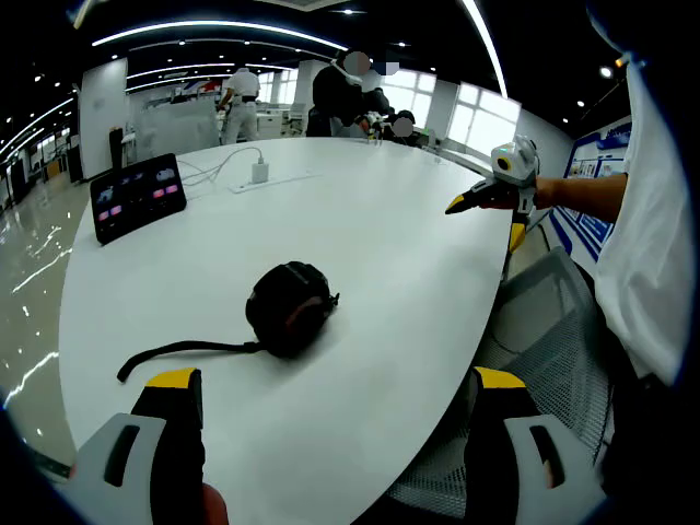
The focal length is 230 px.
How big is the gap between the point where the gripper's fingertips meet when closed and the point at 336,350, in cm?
13.4

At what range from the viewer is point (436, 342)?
0.272 metres

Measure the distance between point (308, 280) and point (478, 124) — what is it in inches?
222.50

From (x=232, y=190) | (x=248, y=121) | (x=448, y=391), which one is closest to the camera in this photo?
(x=448, y=391)

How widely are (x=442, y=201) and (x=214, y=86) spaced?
21.869 feet

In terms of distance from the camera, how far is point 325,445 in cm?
16.0

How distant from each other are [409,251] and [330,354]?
26.9 cm

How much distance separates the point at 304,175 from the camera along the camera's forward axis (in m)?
0.661

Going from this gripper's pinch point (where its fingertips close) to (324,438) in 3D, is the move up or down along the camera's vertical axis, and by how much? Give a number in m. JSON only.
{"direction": "down", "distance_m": 0.097}

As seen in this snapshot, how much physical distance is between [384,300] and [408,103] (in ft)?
19.837

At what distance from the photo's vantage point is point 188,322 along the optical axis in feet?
0.743

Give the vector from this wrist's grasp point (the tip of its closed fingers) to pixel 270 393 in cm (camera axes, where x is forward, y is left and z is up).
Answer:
(7.6, 7.4, -6.5)

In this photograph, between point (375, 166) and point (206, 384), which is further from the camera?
point (375, 166)

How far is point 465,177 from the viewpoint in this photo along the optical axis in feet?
4.067

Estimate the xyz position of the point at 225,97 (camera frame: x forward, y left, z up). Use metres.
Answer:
(1.905, 1.371, 1.954)

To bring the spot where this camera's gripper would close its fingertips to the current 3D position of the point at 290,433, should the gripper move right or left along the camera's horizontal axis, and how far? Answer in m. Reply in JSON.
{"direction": "left", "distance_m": 0.051}

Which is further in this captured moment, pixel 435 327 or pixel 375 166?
pixel 375 166

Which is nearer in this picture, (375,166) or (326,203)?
(326,203)

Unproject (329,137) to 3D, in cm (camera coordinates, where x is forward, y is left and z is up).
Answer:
(145.0, 9.7, 90.2)

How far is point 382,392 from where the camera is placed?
0.212 m

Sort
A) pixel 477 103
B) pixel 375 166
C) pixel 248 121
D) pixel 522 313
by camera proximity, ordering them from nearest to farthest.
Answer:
pixel 522 313, pixel 375 166, pixel 248 121, pixel 477 103

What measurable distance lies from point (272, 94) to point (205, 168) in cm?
657.5

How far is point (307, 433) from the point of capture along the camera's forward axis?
0.167 metres

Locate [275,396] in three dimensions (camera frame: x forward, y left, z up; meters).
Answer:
(0.190, 0.066, -0.126)

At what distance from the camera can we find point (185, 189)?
49.1cm

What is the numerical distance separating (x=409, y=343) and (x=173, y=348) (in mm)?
272

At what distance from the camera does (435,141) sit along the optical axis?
4.486 metres
